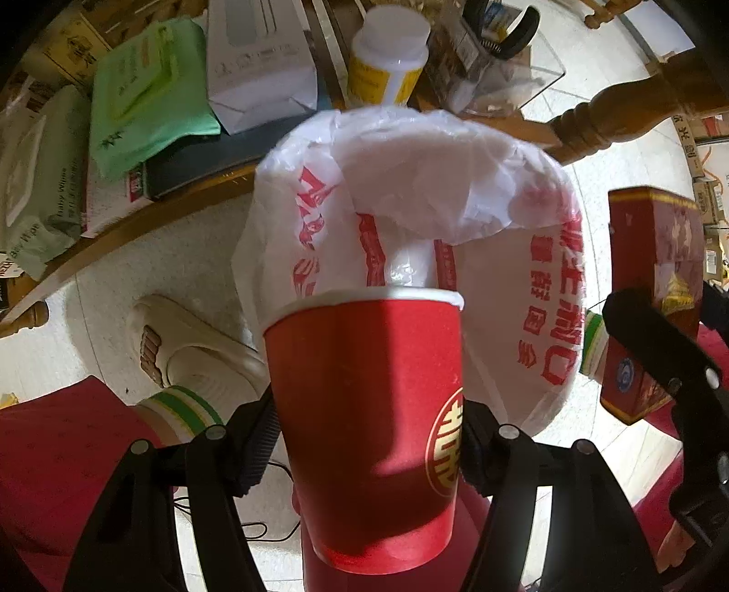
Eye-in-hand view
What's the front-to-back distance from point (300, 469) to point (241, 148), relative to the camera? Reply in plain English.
3.4 inches.
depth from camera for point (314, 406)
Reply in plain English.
Roughly 2.6 inches from the viewpoint.
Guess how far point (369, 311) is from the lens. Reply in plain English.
2.5 inches.
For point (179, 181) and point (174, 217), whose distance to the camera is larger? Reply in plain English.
Point (174, 217) is further.
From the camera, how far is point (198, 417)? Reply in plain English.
Estimated at 8.5 inches.
